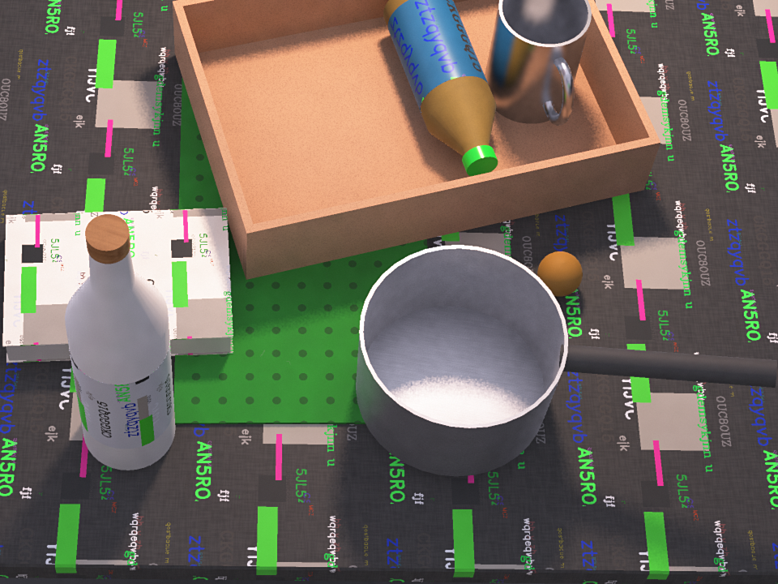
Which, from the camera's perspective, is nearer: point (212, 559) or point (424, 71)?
point (212, 559)

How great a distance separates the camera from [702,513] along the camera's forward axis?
4.812ft

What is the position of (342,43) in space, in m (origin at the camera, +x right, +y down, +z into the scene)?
(-0.045, -0.238, 1.687)

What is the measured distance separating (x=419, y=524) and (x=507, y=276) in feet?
0.72

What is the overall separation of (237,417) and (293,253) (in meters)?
0.16

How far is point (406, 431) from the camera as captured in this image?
141.7cm

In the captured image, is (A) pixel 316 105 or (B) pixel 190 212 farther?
(A) pixel 316 105

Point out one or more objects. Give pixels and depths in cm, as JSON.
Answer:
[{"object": "bottle", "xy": [445, 78], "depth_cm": 159.2}]

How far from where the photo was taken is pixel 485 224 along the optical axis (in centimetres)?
159.2

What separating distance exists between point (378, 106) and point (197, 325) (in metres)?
0.30

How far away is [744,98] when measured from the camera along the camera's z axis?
1697 mm

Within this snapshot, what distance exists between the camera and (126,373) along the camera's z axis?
4.275 ft

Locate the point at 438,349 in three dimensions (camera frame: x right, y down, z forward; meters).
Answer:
(0.043, 0.049, 1.521)

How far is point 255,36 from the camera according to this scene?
1673 millimetres

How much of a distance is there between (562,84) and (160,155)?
37.4 centimetres

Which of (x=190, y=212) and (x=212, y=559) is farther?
(x=190, y=212)

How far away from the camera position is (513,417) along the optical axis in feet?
4.56

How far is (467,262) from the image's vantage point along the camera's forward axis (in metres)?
1.48
